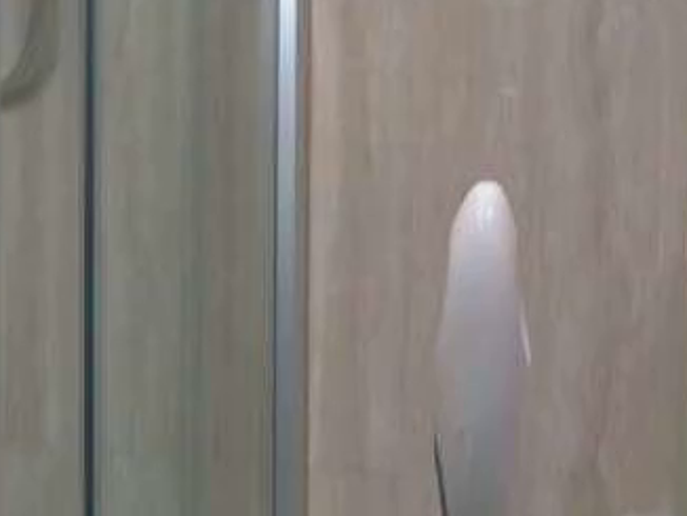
In camera coordinates, the point at (426, 224) has a depth of 82 cm.
The point at (407, 199) lies at roughly 83 cm from the camera.
From the lens, the point at (346, 295) is about 84 cm away.
The point at (605, 373) lies at roughly 76 cm from the camera.
The segment joining the point at (426, 224) and the point at (662, 173) has a length of 28 cm.
The depth at the point at (293, 161) is 85 cm.
In this image, the depth of the point at (352, 203) is roughly 85 cm.
The direct distance between the point at (346, 295) and the point at (293, 161) works out to 14 cm.
